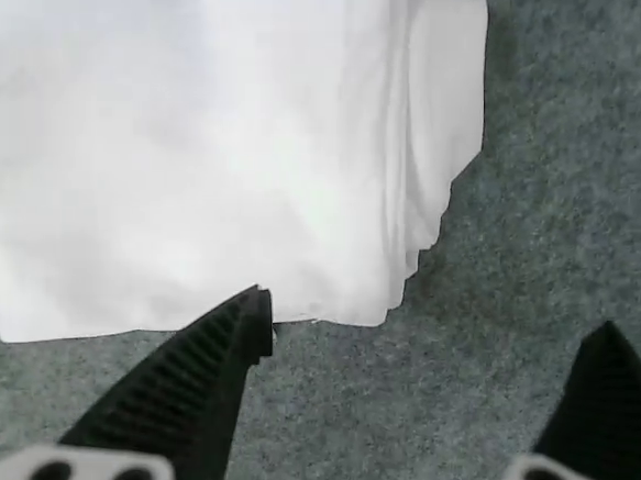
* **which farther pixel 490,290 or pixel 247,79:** Pixel 490,290
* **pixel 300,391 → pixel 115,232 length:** 0.106 m
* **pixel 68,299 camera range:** 0.206 m
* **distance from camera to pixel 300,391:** 0.226 m
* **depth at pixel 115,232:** 0.198 m
